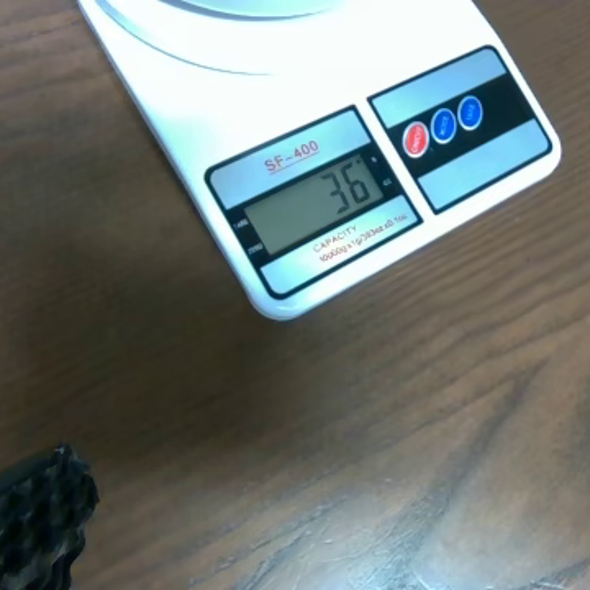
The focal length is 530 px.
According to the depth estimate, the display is 0.205 m from the camera.
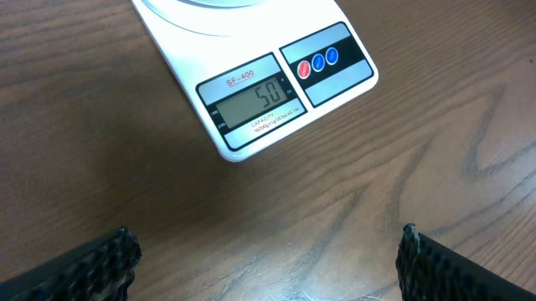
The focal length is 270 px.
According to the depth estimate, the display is 0.204 m from the camera.
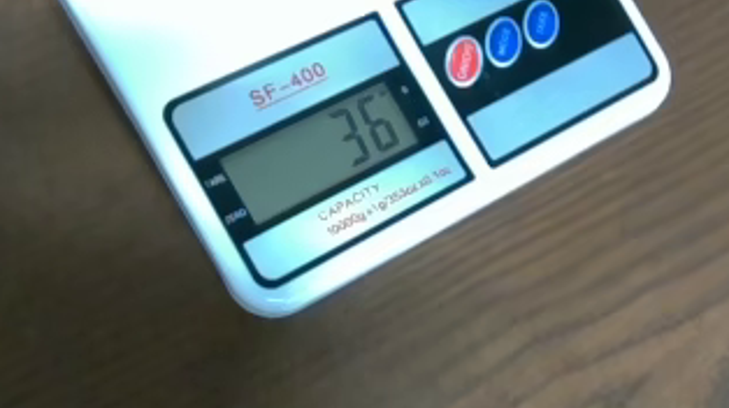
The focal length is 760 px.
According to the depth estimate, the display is 0.204 m from the camera.
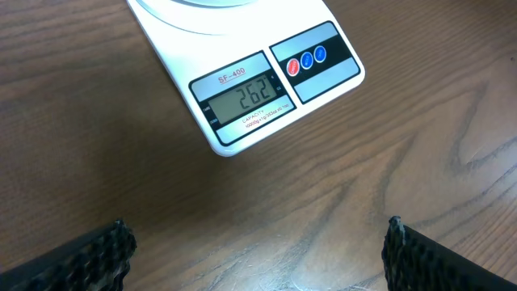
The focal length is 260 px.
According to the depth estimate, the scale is 0.210 m from the camera.
